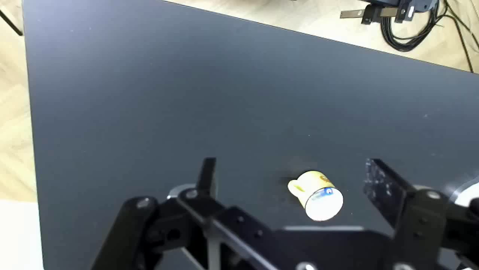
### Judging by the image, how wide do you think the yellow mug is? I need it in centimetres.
12 centimeters.

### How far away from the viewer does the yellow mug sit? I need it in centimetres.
64 centimeters.

